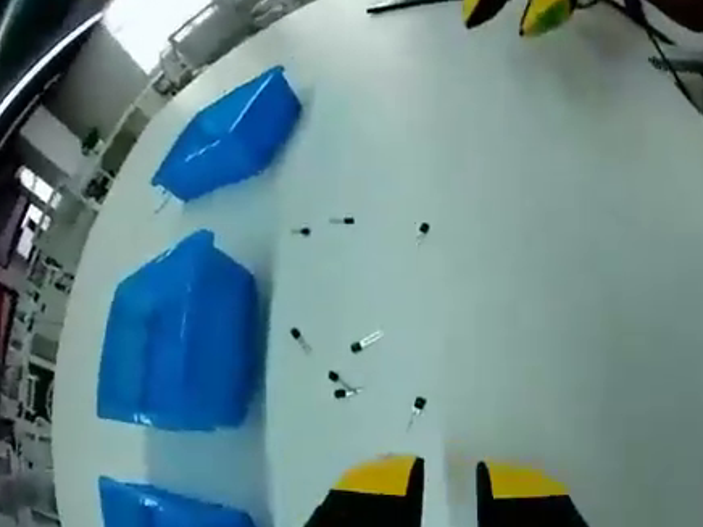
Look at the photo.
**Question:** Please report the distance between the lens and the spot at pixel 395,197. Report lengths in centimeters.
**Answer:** 21.4 centimeters.

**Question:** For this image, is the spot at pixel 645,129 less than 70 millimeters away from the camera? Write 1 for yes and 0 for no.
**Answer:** 0

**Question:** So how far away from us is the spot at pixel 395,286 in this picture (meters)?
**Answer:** 0.182 meters.

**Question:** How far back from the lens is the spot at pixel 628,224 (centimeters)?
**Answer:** 13.2 centimeters.

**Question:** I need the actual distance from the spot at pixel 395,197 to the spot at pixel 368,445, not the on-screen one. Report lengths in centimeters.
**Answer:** 14.7 centimeters.

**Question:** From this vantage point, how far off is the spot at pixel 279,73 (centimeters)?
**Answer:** 31.4 centimeters.

